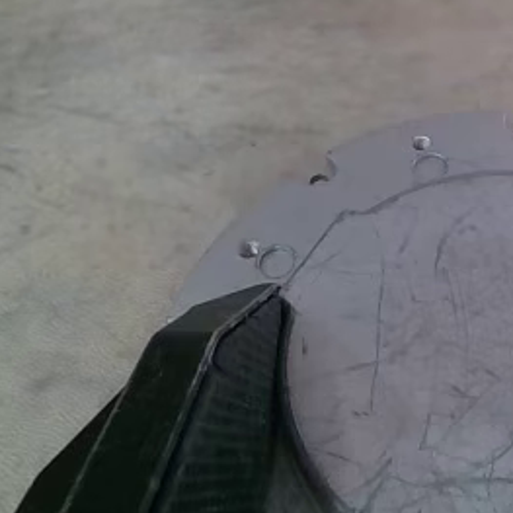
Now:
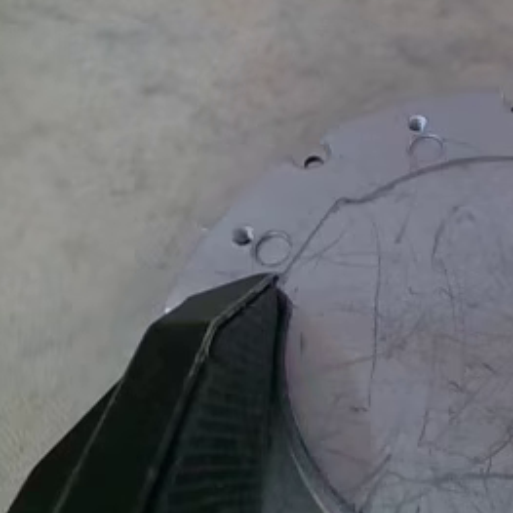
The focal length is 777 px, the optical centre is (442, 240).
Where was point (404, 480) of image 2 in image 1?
moved
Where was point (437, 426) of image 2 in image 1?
moved
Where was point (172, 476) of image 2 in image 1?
on the gripper
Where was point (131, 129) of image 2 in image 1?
[29, 438]
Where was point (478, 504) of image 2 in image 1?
moved
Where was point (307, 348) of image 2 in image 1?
moved
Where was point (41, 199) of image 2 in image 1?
out of view
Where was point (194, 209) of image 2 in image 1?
out of view
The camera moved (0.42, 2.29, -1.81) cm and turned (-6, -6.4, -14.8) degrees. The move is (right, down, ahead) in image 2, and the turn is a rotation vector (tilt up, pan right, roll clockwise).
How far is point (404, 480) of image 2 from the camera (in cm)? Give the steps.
Match in image 1: it moved, so can't triangulate
Estimated depth ≈ 8.9 cm
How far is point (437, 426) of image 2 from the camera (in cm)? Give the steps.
Match in image 1: it moved, so can't triangulate
Estimated depth ≈ 9.2 cm
